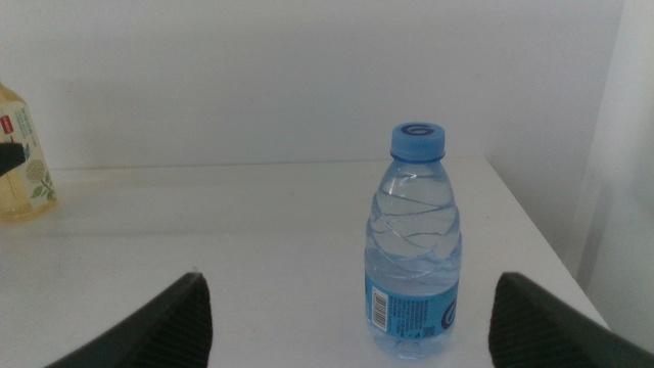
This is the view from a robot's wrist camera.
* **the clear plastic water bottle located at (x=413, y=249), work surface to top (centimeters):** 16.6
